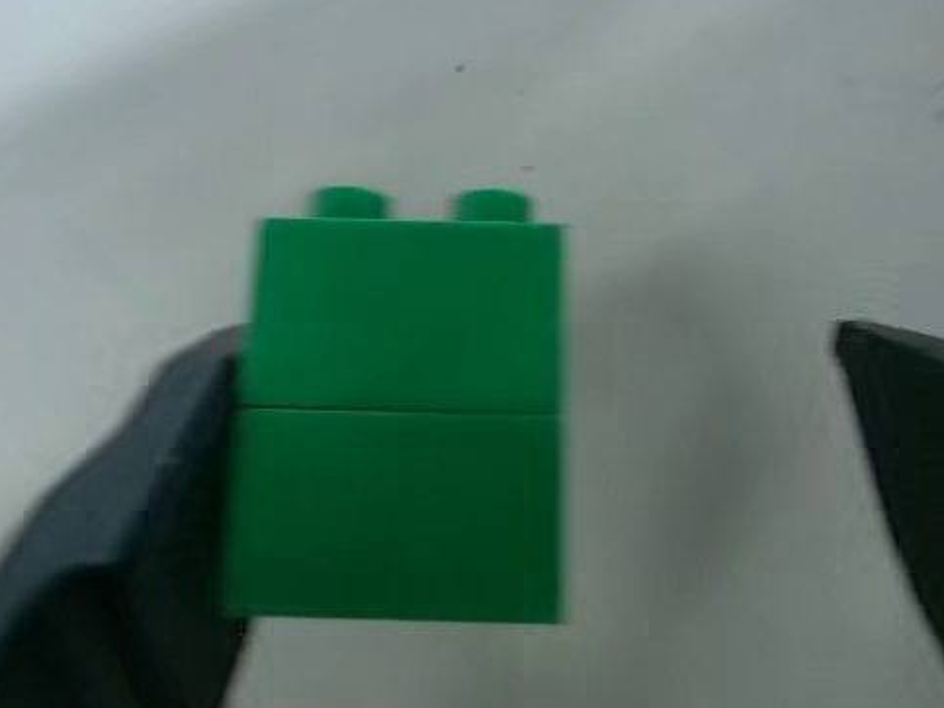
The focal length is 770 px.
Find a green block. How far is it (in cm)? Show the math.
Pixel: (364, 515)
Opposite edges: (230, 512), (560, 519)
Apparent span = √((560 - 230)² + (519 - 512)²) = 330 px
Real span ≈ 3.1 cm
Depth = focal length · real span / apparent span = 770 · 3.1 / 330 = 7.2 cm
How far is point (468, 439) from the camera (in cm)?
7.2
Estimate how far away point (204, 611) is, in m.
0.067
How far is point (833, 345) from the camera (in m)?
0.100
